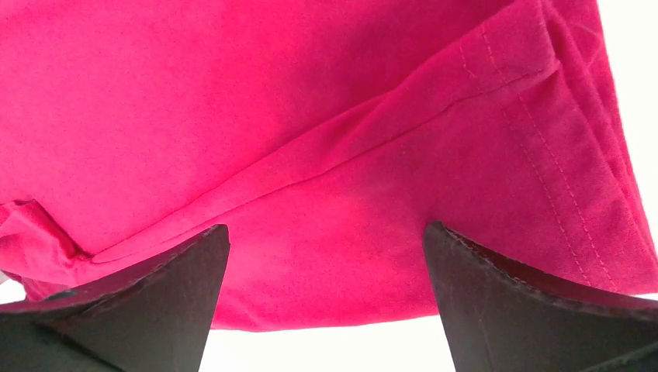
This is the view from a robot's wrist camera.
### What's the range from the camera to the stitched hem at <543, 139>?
0.115 m

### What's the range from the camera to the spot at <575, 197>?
0.117 m

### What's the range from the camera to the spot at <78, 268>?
0.294 m

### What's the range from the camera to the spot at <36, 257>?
0.320 m

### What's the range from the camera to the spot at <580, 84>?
0.105 m

